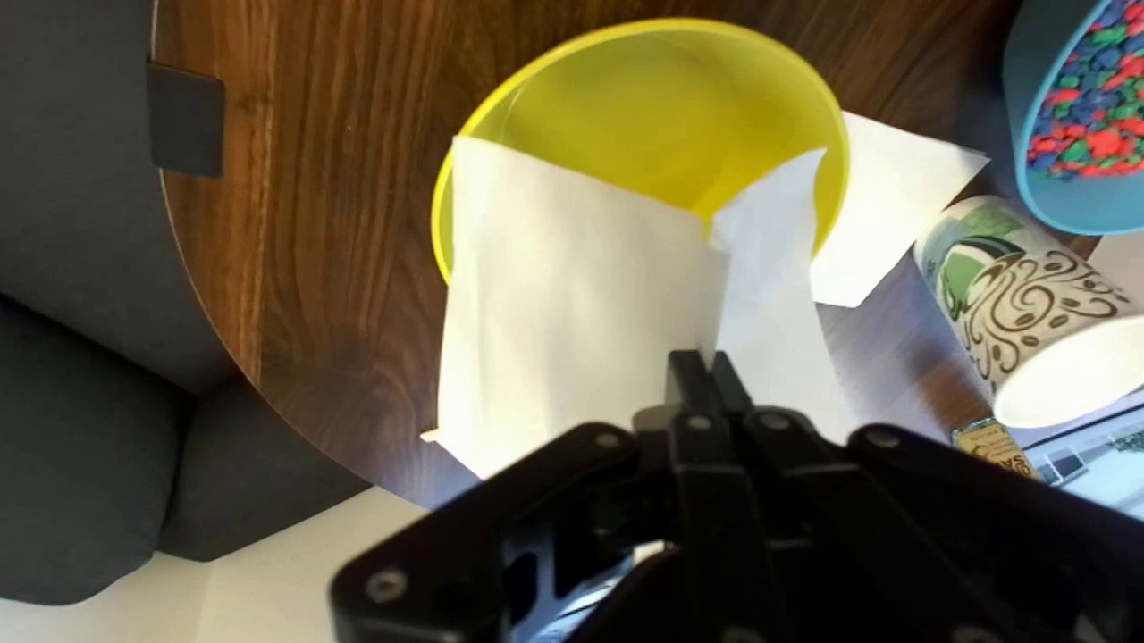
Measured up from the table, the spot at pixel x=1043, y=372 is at 116 millimetres.
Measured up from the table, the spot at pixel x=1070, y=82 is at 36 millimetres.
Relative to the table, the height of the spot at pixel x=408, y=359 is 0 millimetres.
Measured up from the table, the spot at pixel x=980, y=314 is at 75 millimetres.
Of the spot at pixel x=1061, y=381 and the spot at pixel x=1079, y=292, the spot at pixel x=1079, y=292 is lower.
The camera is 276 millimetres above the table.
